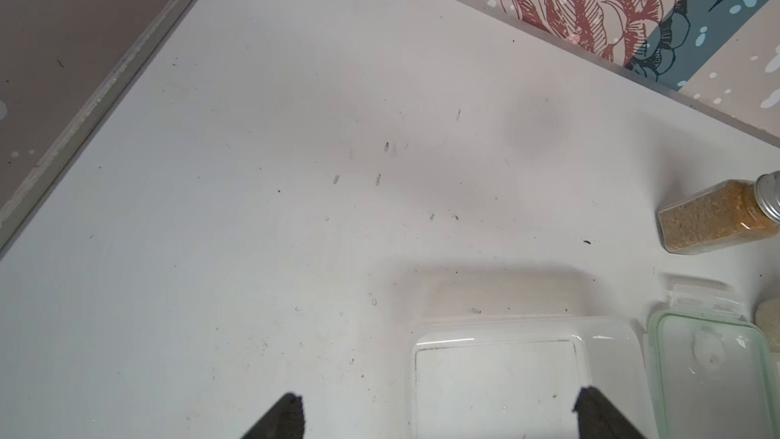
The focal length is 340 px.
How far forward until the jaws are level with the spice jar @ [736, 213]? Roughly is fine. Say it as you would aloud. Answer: two hundred ten millimetres
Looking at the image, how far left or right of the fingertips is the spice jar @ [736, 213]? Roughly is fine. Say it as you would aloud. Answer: two hundred seventy-three millimetres right
